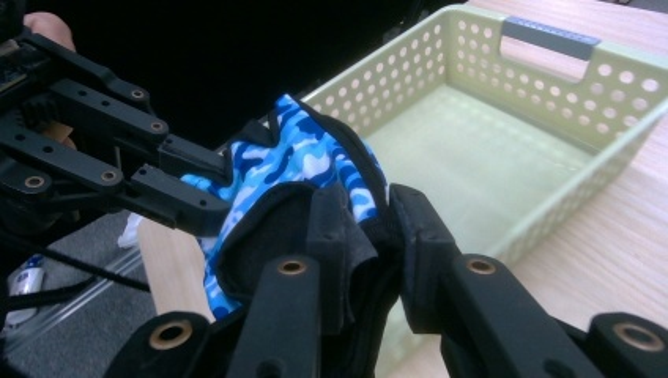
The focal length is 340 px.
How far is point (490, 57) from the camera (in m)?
0.323
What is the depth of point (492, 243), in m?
0.262
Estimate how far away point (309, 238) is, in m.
0.074
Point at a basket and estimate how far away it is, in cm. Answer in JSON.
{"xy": [506, 133], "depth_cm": 31.8}
